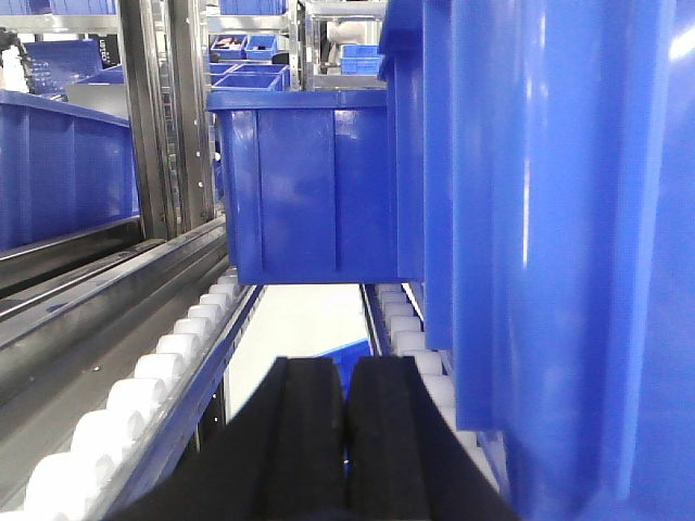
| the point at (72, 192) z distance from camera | 745 millimeters |
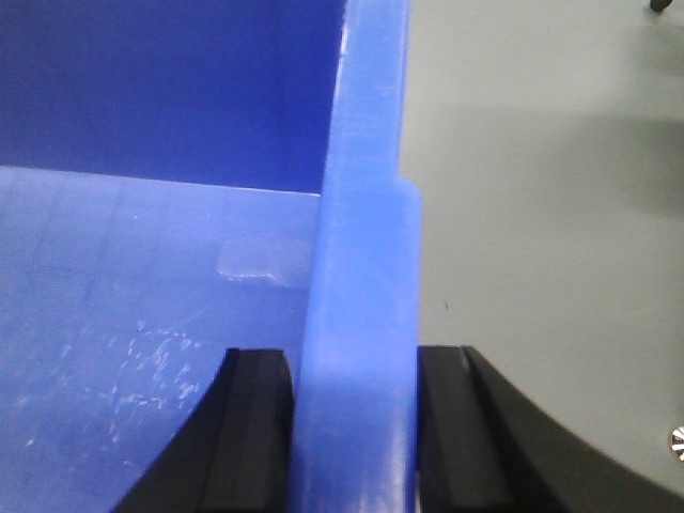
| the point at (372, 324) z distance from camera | 110 millimeters |
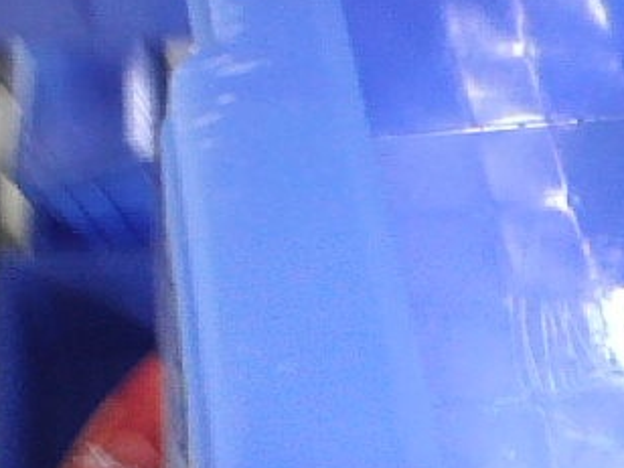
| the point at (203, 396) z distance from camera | 114 millimeters |
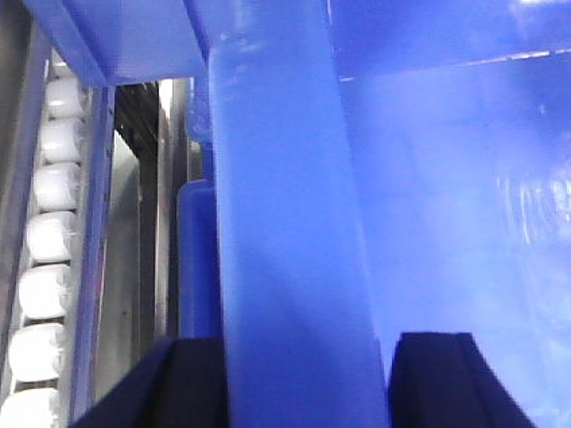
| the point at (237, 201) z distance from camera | 105 millimeters |
